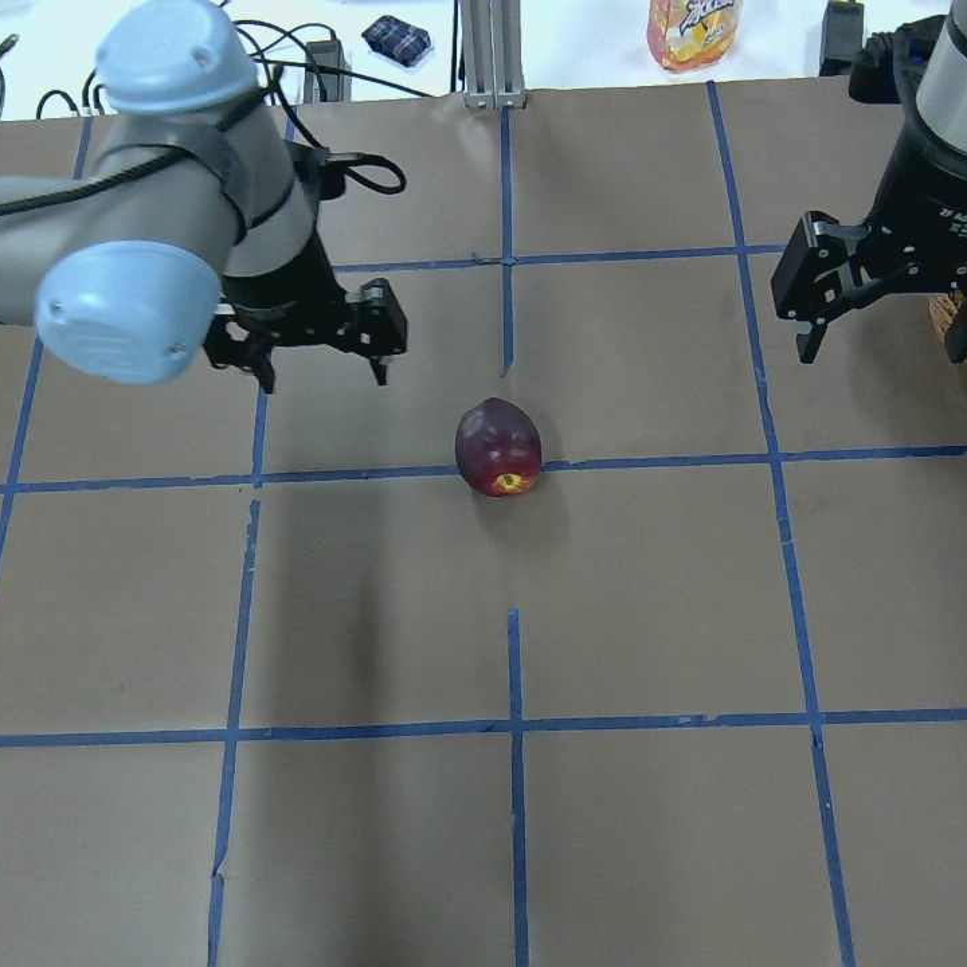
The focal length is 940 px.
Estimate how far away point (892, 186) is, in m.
0.469
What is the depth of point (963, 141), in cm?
41.9
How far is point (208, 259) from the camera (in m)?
0.460
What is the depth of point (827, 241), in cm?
49.5
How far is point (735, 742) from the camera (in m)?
0.770
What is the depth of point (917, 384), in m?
0.898
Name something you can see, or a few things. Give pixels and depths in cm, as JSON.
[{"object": "aluminium frame post", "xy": [490, 30], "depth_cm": 97.3}, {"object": "orange drink bottle", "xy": [682, 35], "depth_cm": 114.7}]
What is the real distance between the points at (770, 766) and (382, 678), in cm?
32.9
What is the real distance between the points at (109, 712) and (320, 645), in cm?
18.6
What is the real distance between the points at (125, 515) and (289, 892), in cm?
37.8
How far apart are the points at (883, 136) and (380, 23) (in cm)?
64.5
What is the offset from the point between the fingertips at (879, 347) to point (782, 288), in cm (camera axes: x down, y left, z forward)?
-2.8, 7.4, -4.2
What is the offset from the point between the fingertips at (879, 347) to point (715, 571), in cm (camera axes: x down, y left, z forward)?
16.3, 4.3, 24.6
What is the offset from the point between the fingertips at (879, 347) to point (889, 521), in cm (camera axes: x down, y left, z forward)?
11.9, -11.5, 25.4
